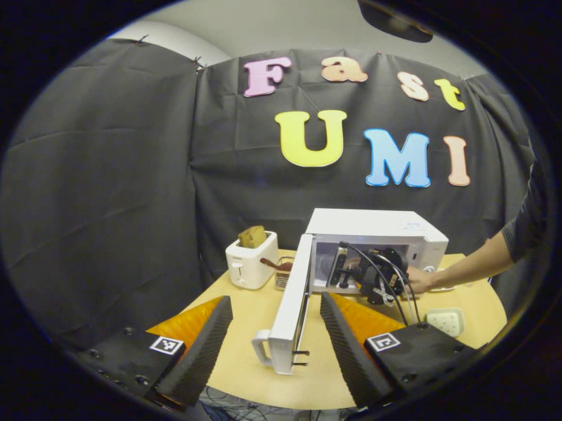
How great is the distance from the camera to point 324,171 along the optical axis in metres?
0.834

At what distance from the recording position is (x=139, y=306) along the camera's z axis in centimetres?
58.3

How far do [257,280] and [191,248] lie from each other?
0.544 metres

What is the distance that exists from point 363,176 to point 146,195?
1002 mm

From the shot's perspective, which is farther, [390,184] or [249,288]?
[390,184]

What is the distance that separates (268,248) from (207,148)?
669 mm

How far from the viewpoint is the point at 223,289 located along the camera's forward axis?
62.3 cm

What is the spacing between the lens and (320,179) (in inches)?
33.39

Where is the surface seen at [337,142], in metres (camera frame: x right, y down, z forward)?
(0.262, -0.354, 0.785)

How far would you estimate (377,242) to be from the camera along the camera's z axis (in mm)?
456

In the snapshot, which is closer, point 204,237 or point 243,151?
point 243,151

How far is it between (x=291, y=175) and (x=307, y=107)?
0.402m

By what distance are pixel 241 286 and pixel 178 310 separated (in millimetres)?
591

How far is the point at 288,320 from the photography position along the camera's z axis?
20.7 centimetres

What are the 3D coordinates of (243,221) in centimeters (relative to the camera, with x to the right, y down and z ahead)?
(-19.9, 6.9, 98.8)

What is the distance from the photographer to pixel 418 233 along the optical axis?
43.7cm

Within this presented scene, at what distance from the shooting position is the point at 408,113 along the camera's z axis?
2.161 feet

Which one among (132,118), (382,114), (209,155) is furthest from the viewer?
(209,155)

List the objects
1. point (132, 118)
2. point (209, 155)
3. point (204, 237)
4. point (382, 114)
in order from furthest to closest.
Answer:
1. point (204, 237)
2. point (209, 155)
3. point (382, 114)
4. point (132, 118)

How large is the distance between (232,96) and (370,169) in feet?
2.764

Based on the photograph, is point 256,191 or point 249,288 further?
point 256,191

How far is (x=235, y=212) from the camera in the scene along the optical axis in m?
0.984

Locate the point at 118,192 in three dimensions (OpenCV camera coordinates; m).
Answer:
(-0.656, -0.088, 0.541)
